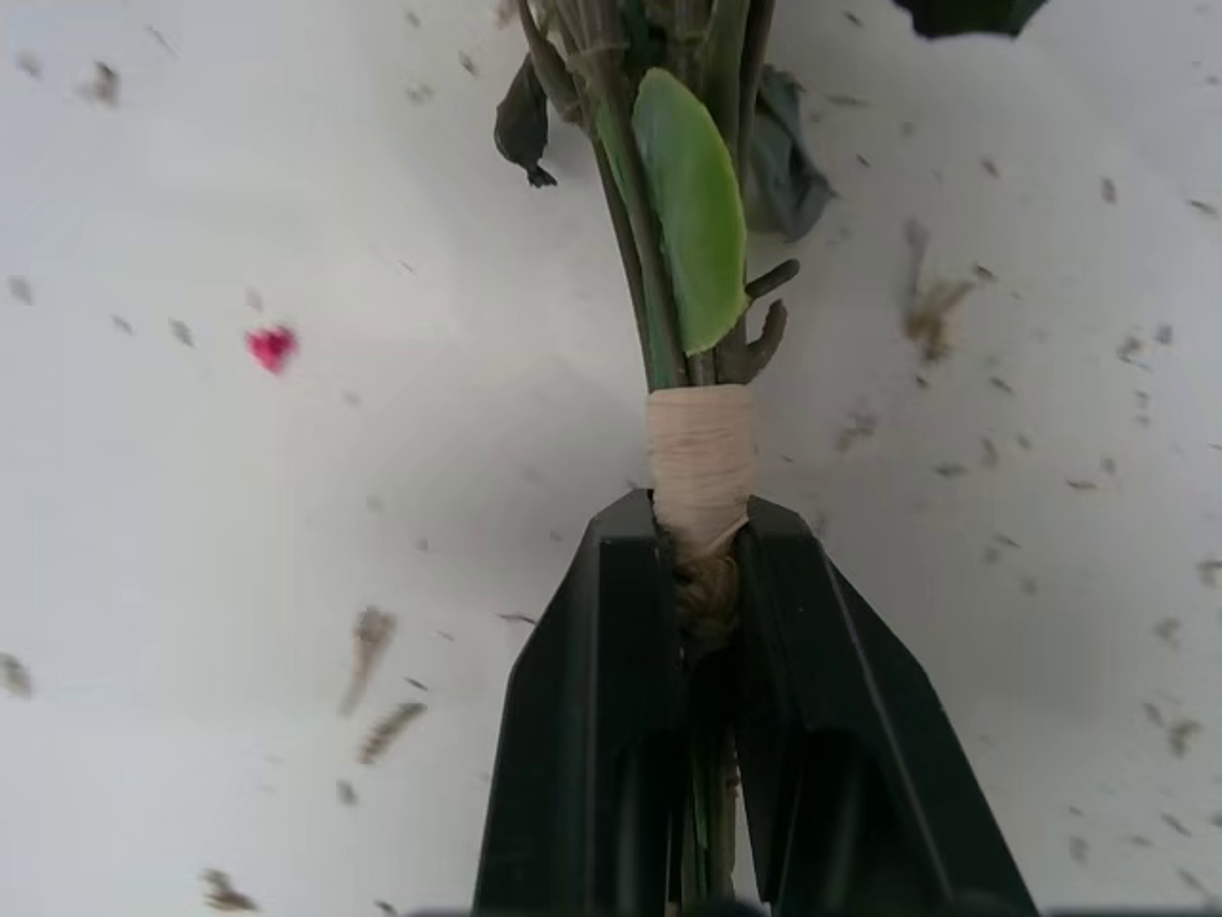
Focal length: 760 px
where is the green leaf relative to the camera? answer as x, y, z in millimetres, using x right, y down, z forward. (8, -28, 80)
